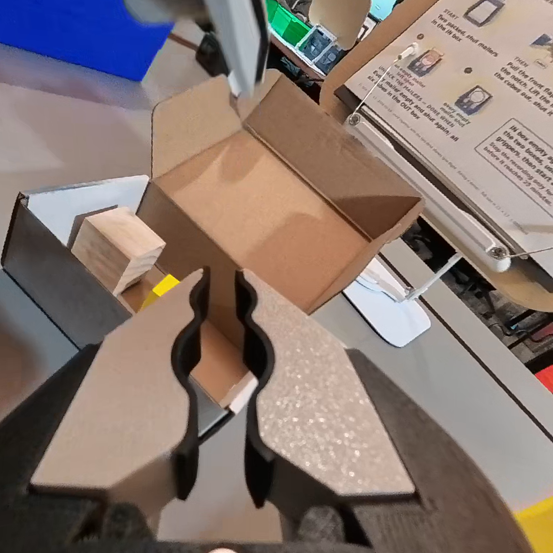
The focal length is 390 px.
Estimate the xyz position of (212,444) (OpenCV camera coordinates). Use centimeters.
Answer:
(-3.9, 10.1, 21.8)

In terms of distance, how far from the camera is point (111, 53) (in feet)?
1.563

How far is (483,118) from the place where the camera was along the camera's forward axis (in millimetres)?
408

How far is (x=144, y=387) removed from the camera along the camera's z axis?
0.078 meters

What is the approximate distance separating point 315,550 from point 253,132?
1.061ft

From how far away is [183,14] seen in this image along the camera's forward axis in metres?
0.191

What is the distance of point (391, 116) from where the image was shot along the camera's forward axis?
16.87 inches

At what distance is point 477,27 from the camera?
0.431m

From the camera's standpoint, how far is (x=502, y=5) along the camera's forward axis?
1.415ft

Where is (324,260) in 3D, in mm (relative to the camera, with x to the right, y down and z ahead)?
(32, -8, 298)

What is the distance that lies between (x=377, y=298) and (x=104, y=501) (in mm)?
486

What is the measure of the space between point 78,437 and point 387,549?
5.4cm

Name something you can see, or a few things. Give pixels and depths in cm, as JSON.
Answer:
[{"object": "white stand", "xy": [389, 313], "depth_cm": 50.5}, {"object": "instruction sheet", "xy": [544, 82], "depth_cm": 40.4}]

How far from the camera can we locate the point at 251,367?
11.1 cm

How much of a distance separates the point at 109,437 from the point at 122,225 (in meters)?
0.197
